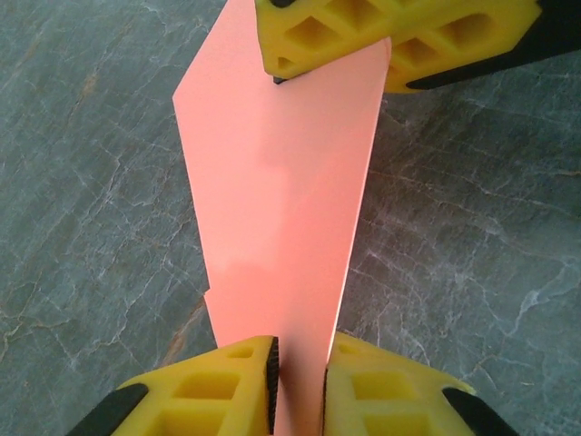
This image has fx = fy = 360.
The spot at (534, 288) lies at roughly 9.7 centimetres from the camera.
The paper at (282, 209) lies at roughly 10.7 centimetres from the camera.
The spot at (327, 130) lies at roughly 8.8 centimetres from the camera.
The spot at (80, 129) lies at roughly 21.2 centimetres from the camera.
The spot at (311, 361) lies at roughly 8.4 centimetres from the camera.
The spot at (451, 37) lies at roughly 6.9 centimetres from the camera.
